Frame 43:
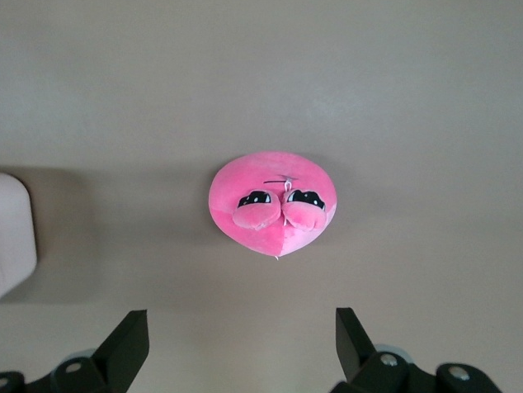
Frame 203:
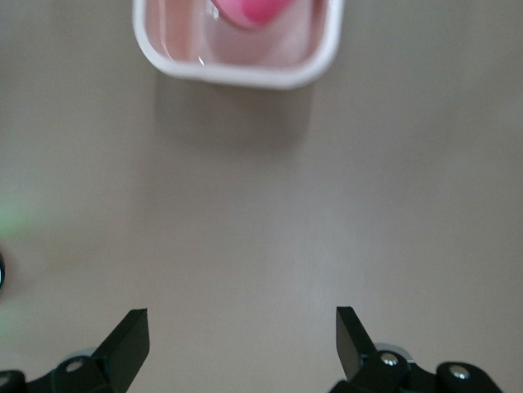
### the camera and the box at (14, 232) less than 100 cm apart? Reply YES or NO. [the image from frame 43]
YES.

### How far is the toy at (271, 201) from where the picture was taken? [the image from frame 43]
Depth: 37.4 cm.

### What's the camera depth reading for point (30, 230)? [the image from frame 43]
Maybe 55.0 cm.

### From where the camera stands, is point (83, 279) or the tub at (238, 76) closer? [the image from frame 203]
The tub at (238, 76), by the look of it.

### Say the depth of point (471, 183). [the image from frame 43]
Point (471, 183) sits about 54.1 cm away.

